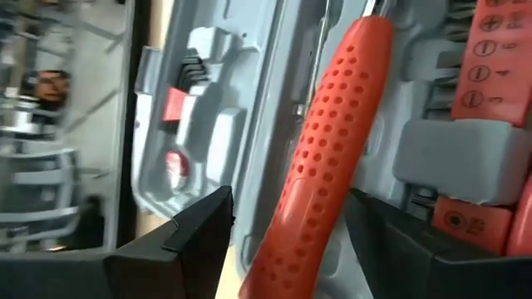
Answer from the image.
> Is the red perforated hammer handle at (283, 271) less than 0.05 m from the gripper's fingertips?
Yes.
